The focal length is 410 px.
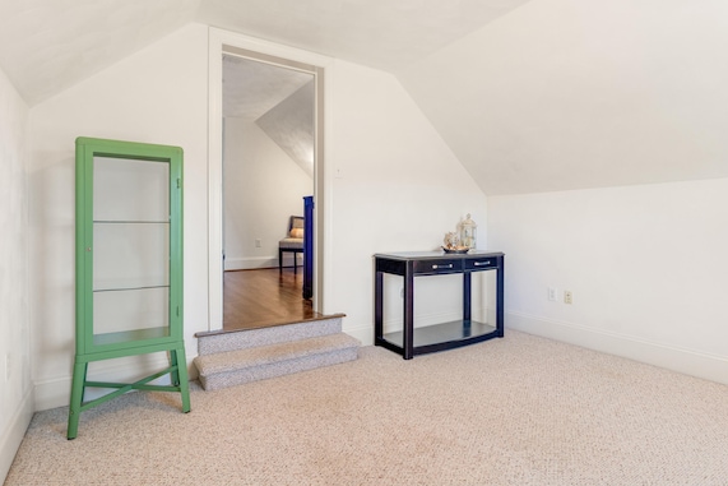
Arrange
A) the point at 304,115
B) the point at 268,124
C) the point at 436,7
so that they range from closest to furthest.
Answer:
the point at 436,7 < the point at 304,115 < the point at 268,124

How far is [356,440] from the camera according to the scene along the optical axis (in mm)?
1938

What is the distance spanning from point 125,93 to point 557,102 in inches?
111

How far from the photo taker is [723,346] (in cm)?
268

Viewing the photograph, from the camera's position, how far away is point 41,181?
2194 millimetres

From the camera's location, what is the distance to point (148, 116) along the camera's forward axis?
2.48 meters

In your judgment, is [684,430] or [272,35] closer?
[684,430]

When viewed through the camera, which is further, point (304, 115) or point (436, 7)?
point (304, 115)

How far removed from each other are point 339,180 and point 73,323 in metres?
2.01

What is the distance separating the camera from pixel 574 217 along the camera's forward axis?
3480 millimetres

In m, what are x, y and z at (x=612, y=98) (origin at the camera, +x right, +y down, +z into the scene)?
(1.57, -0.91, 2.60)

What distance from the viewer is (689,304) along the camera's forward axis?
2.83 m

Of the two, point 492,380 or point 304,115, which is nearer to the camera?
point 492,380

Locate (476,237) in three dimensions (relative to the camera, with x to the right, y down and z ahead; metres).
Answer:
(1.14, -0.05, 4.16)

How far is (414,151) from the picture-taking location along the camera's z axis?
371 cm

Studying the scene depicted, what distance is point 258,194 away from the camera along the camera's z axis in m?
6.67

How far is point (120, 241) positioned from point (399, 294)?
2.22m

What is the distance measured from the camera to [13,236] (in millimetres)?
1846

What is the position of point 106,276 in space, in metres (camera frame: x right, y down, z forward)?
(-1.46, 0.19, 2.28)

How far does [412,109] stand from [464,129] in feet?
1.65

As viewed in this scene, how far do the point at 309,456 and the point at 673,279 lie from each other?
8.95ft

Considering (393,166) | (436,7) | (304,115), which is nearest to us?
(436,7)

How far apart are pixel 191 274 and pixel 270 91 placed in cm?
295
